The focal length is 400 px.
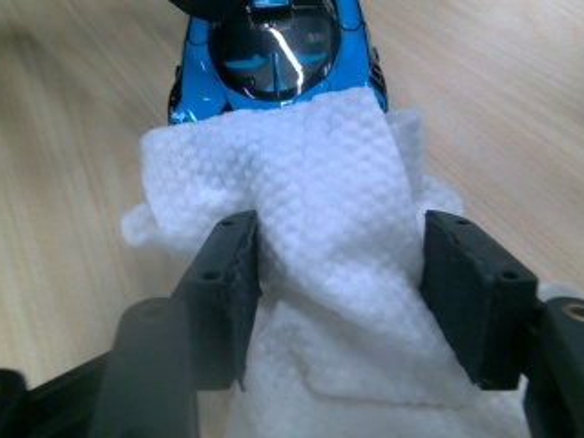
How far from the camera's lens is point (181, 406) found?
46mm

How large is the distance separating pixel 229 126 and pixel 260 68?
0.127 ft

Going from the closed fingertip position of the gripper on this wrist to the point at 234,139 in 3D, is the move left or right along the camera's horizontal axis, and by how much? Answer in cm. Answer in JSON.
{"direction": "left", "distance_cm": 2.6}

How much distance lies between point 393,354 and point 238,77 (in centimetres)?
9.1

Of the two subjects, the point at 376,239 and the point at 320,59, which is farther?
the point at 320,59

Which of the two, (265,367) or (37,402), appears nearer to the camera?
(37,402)

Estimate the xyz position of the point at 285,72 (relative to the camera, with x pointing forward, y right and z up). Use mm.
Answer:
(123, -2, 46)

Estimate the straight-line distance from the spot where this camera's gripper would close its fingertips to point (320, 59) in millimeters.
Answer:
60

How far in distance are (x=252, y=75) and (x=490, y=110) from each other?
0.088 m

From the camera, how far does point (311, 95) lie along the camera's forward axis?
12.1cm

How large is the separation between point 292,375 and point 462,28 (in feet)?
0.521

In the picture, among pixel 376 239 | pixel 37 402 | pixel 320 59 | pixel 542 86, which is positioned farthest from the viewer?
pixel 542 86

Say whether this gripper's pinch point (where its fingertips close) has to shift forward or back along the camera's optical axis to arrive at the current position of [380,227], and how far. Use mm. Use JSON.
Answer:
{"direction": "back", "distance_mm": 29}

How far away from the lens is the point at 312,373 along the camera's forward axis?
0.279 ft

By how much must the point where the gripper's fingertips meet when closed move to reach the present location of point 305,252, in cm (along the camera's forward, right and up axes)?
(-3.0, -1.0, 0.1)

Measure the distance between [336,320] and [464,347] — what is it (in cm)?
2.6

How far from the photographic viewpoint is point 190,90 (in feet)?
0.390

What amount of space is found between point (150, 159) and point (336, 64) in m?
0.065

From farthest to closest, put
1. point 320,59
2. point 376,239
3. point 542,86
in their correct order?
point 542,86 → point 320,59 → point 376,239

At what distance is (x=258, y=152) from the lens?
9.1 cm

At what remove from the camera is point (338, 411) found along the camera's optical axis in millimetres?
84

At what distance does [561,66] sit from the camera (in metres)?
0.152

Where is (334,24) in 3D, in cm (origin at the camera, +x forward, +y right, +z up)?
(12.8, 1.4, 6.3)

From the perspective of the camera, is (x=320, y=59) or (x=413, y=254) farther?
(x=320, y=59)

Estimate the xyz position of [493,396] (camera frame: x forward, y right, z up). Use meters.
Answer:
(0.082, 0.043, -0.038)

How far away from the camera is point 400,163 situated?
8.6cm

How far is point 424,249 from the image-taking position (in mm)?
89
